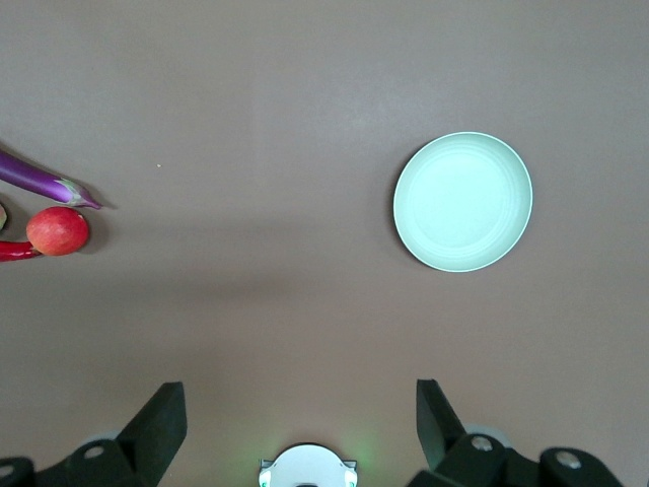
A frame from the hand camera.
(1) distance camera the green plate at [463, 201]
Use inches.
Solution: The depth is 25.3 inches.
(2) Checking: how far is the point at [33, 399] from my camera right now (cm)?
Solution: Its depth is about 71.5 centimeters.
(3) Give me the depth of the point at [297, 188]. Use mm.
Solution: That's 639 millimeters.
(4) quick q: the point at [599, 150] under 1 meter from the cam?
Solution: yes
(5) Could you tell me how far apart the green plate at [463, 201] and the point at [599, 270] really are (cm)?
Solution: Straight line: 27.7 centimeters.
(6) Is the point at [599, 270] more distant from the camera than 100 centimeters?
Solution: no
